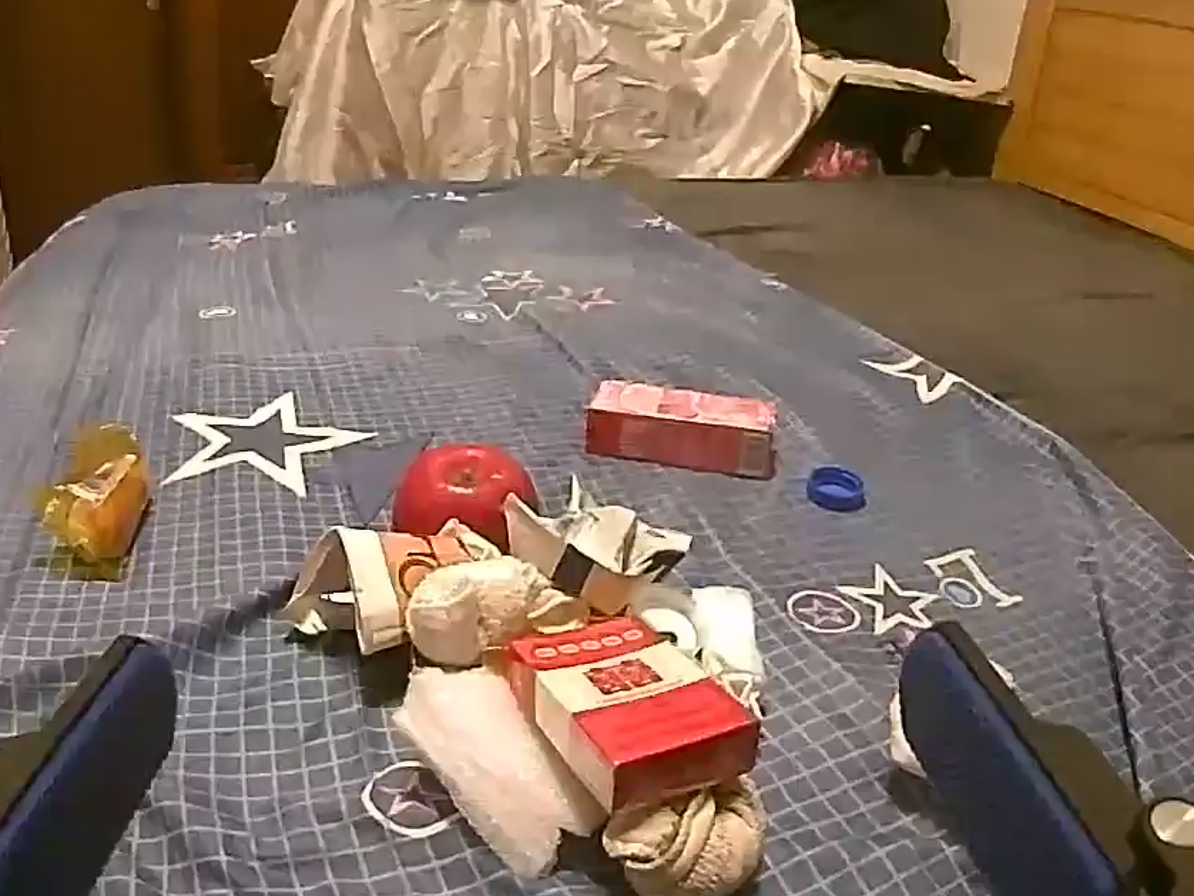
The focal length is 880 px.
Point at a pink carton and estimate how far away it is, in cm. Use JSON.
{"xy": [684, 428], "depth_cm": 56.8}
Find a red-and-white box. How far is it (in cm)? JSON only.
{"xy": [634, 717], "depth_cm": 28.6}
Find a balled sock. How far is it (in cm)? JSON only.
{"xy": [691, 838], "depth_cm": 26.0}
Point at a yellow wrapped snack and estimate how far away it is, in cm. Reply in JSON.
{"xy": [100, 510], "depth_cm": 41.5}
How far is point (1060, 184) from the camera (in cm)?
153.2
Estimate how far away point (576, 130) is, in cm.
166.3
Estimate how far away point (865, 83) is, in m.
1.569
